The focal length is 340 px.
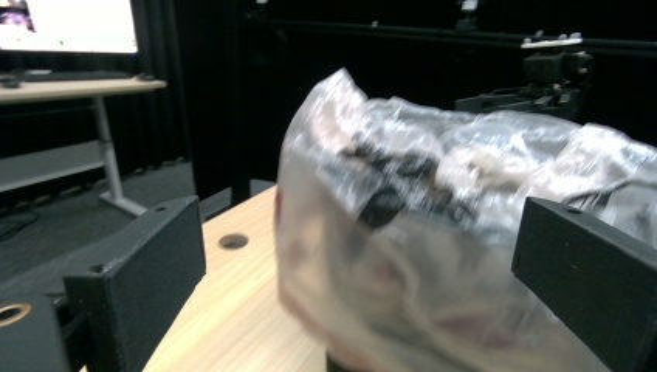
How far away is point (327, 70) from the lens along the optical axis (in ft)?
4.880

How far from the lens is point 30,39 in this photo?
1.539m

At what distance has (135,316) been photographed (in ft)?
0.209

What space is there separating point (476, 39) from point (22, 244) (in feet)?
7.222

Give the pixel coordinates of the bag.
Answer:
[433, 233]

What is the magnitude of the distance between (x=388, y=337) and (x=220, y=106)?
1676 mm

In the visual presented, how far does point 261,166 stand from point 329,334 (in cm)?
174.2

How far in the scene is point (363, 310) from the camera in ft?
0.597

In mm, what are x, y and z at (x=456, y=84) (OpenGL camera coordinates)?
(463, 369, -1216)

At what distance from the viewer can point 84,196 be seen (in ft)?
6.970

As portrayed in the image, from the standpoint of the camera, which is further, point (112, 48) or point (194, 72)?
point (112, 48)

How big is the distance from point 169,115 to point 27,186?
98.1cm

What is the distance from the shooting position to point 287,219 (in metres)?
0.204

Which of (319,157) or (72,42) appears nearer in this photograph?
(319,157)

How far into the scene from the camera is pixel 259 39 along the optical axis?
5.354 ft

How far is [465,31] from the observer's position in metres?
1.126

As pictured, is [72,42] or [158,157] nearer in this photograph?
[72,42]

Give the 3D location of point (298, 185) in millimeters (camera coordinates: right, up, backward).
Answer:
(-17, 1, -191)
